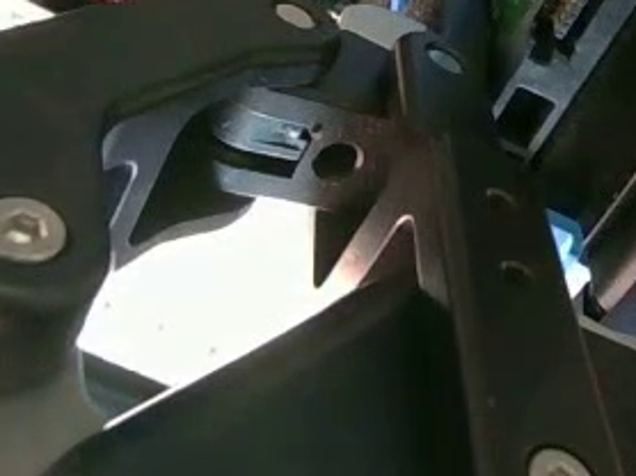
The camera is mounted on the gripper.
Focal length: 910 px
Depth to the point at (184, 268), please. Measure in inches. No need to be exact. Depth: 25 inches.
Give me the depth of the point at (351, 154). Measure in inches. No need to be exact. 5 inches, roughly.
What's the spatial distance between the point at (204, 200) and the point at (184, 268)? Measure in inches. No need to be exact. It's about 21 inches.
